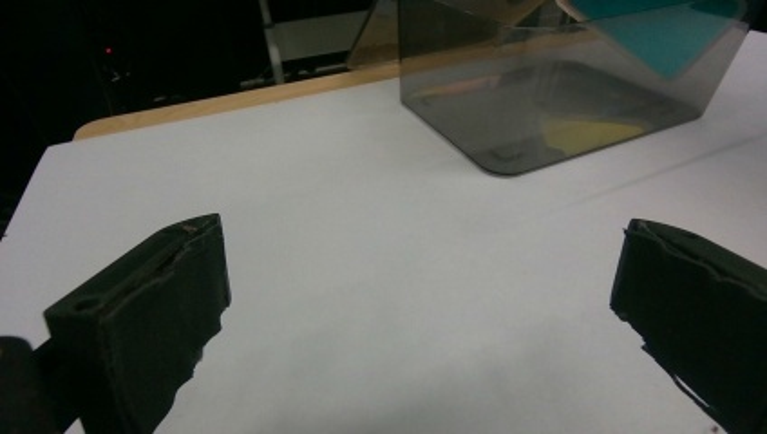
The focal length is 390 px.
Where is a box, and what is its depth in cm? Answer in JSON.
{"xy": [541, 80], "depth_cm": 23.2}
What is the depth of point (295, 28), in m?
1.578
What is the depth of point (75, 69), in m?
1.044
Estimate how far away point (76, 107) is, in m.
1.093
